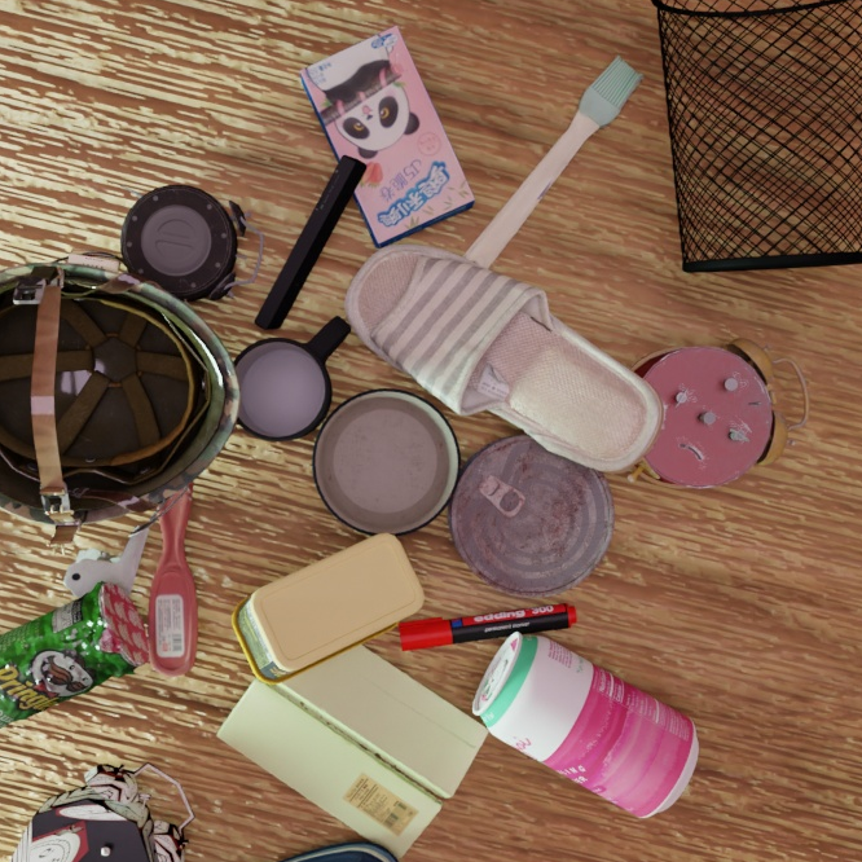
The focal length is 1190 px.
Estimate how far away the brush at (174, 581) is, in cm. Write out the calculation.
Opposite edges: (177, 494), (177, 675)
Real size across the line of sight ~ 14.7 cm
Size in pixels = 675 - 494 = 181 px
Depth = focal length * real size / size in pixels = 1190 * 14.7 / 181 = 96.6 cm
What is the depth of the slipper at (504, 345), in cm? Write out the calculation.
Opposite edges: (347, 289), (661, 422)
Real size across the line of sight ~ 26.4 cm
Size in pixels = sqrt((661 - 347)**2 + (422 - 289)**2) = 341 px
Depth = focal length * real size / size in pixels = 1190 * 26.4 / 341 = 92.1 cm
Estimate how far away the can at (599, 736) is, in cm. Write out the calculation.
Opposite edges: (486, 669), (688, 783)
Real size across the line of sight ~ 18.5 cm
Size in pixels = sqrt((688 - 486)**2 + (783 - 669)**2) = 232 px
Depth = focal length * real size / size in pixels = 1190 * 18.5 / 232 = 94.9 cm
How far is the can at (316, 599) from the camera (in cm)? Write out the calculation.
Opposite edges: (242, 648), (412, 567)
Real size across the line of sight ~ 14.5 cm
Size in pixels = sqrt((412 - 242)**2 + (648 - 567)**2) = 188 px
Depth = focal length * real size / size in pixels = 1190 * 14.5 / 188 = 91.8 cm
